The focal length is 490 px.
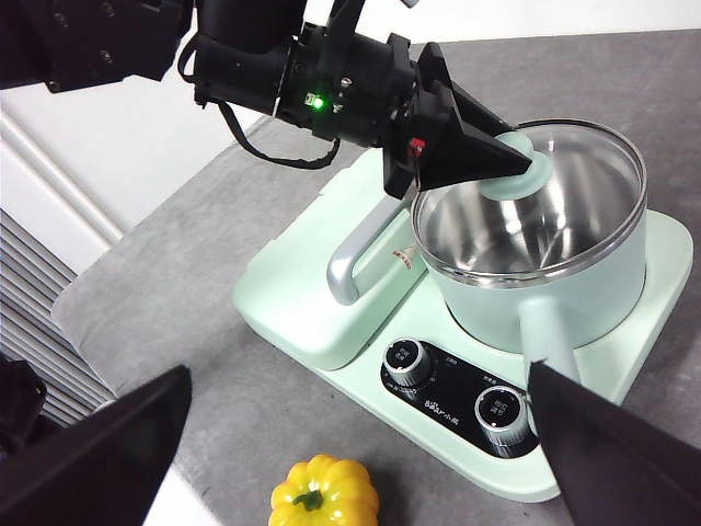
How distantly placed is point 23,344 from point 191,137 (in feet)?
2.571

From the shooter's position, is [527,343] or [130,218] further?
[130,218]

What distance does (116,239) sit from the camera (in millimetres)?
1531

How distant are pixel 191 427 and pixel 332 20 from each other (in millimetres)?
429

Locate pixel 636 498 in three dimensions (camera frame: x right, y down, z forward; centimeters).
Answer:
(4.6, 3.9, 8.2)

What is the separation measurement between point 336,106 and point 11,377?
438 millimetres

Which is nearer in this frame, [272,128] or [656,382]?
[656,382]

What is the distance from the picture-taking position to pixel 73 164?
54.93 inches

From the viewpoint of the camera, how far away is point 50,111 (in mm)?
1320

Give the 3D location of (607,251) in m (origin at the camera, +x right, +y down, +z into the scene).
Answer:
(0.151, -0.006, 0.302)

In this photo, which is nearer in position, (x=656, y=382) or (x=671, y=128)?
(x=656, y=382)

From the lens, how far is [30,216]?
1356mm

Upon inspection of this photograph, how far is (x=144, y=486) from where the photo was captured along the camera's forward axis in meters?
0.101

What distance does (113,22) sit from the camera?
257 mm

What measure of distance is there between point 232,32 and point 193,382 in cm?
41.8

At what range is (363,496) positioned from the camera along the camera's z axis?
0.354 m

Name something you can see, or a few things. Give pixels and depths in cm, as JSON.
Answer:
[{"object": "pot", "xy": [569, 295], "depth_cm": 31.3}, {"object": "pumpkin", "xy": [323, 494], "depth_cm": 35.7}]

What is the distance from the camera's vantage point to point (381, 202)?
445 mm
